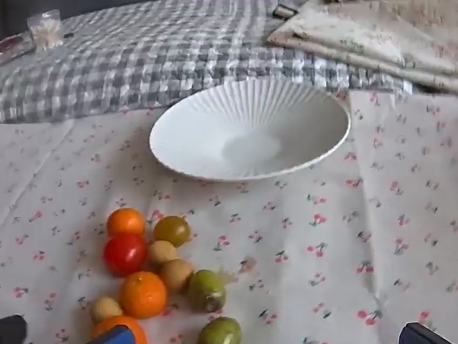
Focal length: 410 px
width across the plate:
22.3 centimeters
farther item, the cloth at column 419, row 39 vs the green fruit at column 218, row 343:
the cloth
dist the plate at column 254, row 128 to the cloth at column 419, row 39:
31.8 centimeters
